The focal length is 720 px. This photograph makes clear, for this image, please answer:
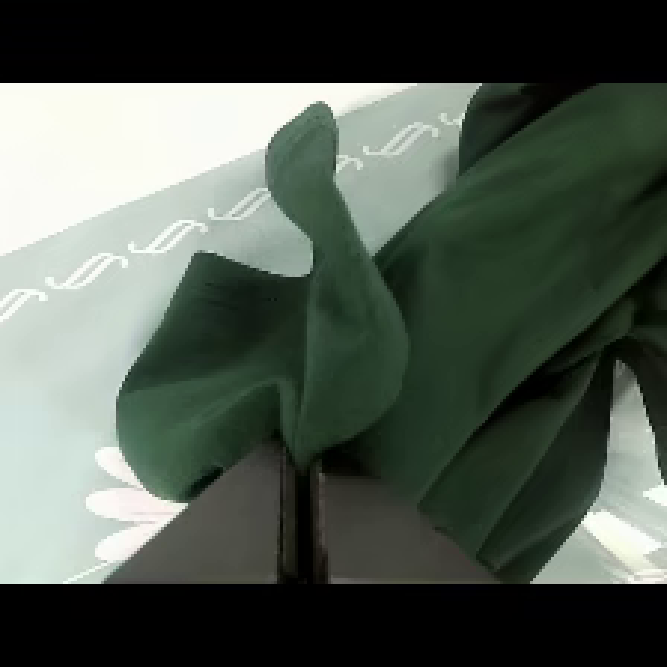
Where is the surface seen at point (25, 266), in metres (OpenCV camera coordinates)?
(-0.113, -0.031, 0.282)

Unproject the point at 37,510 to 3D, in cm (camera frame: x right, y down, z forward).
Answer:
(-11.2, 6.8, 29.2)

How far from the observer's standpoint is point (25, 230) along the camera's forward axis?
281mm

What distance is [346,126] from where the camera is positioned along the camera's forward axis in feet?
0.97

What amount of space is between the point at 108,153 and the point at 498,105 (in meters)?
0.16

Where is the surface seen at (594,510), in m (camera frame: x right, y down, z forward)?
(0.131, 0.077, 0.330)

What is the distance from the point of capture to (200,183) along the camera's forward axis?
0.950ft

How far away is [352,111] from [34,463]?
19.4 cm

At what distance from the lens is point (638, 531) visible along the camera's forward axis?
33.5 cm

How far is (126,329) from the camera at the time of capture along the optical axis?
290 millimetres

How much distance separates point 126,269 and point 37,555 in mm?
123

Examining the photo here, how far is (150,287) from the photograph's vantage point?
0.953ft

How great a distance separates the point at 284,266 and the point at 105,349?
8.0 centimetres

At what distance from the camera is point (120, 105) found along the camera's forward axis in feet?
0.92

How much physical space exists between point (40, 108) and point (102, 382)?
0.360 ft

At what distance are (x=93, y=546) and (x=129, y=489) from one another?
28mm

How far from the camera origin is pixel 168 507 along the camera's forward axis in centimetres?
29.9

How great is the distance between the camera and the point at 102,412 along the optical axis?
0.29 meters
